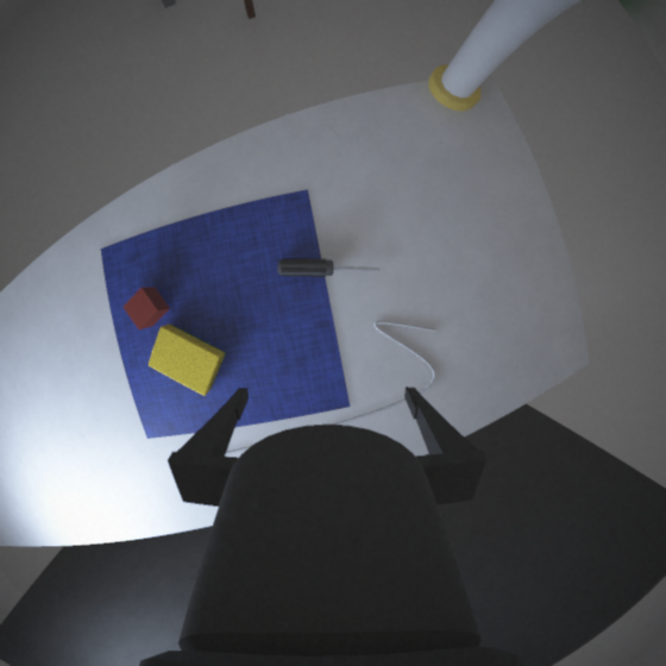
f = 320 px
How far does the sponge seen at column 186, row 358 lie from the point of view of this shot? Tell me briefly.
41.9 cm or so.

distance camera the screwdriver seen at column 313, row 268
Tell me briefly.
Roughly 42.1 cm.

How far off is the cube seen at column 146, row 307 from whoever took this picture? Tell me briefly.
Estimated at 39.5 cm.

Q: distance between the sponge seen at column 186, row 358 and the cube seen at column 146, row 307? Answer in a sentence.
My estimate is 9.1 cm.

Okay, the spot at pixel column 547, row 453 versus the spot at pixel column 511, row 335: which one's closer to the camera? Tell me briefly.
Going with the spot at pixel column 511, row 335.

